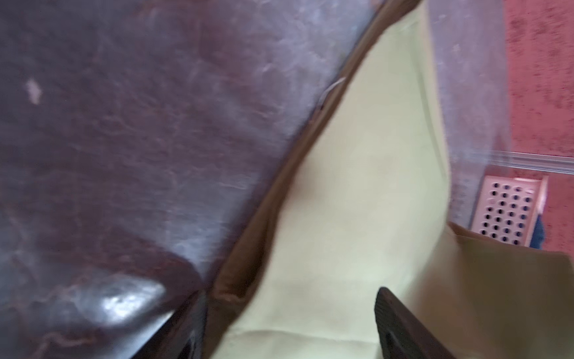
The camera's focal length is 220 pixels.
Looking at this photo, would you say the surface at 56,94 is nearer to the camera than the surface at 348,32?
yes

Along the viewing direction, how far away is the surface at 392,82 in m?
0.14 m

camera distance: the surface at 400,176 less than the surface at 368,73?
no

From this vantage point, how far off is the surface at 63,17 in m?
0.06 m

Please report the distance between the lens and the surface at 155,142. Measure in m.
0.08 m

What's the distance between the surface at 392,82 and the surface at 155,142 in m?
0.14 m

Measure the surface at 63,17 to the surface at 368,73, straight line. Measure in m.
0.14 m

